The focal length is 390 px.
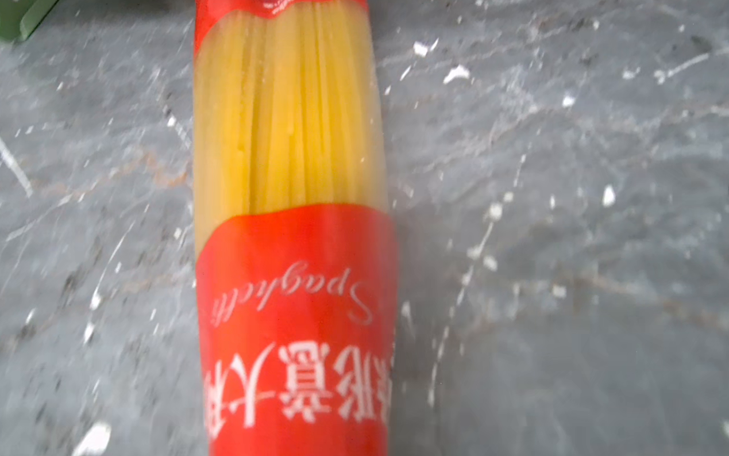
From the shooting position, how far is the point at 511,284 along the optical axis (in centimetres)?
13.2

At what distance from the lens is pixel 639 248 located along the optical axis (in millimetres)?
137

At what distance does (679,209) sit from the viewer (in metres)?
0.144

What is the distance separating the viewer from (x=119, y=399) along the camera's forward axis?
116 millimetres

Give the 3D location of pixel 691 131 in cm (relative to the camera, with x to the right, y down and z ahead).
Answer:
(11.5, -3.0, 16.2)

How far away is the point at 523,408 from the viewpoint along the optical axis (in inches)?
4.40

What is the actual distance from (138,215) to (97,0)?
0.204m

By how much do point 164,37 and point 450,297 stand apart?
0.733ft

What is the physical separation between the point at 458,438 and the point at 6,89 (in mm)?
308

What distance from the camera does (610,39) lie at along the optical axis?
193 mm

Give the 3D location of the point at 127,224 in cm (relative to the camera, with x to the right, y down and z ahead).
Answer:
(-10.4, -0.1, 15.7)

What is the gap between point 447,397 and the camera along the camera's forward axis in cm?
11.4

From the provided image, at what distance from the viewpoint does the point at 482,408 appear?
4.41 inches

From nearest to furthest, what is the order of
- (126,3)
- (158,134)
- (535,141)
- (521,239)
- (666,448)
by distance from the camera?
1. (666,448)
2. (521,239)
3. (535,141)
4. (158,134)
5. (126,3)

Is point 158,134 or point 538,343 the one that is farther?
point 158,134

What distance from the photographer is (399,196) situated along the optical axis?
0.508ft

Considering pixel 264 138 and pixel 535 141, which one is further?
pixel 535 141

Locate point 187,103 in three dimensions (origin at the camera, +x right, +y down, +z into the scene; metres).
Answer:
(-0.093, -0.060, 0.197)

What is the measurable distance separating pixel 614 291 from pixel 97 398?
6.76 inches

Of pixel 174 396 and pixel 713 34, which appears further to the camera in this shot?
pixel 713 34

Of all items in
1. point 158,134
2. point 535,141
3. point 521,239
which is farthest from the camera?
point 158,134

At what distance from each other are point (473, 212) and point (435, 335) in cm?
4.7

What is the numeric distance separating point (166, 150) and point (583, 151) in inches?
6.94
